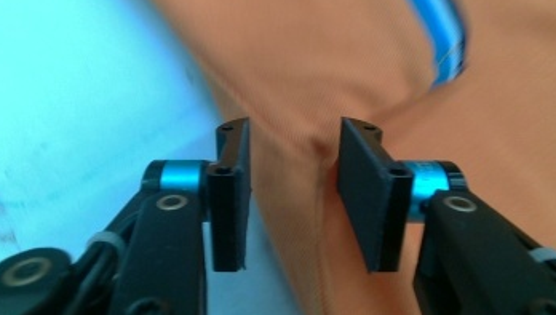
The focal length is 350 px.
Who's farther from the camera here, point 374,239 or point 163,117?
Point 163,117 is more distant.

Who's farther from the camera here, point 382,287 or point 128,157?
Point 128,157 is more distant.

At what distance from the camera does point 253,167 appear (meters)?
I'd say 0.111 meters.

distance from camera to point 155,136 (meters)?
0.125 meters or so.

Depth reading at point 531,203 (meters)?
About 0.127 meters.

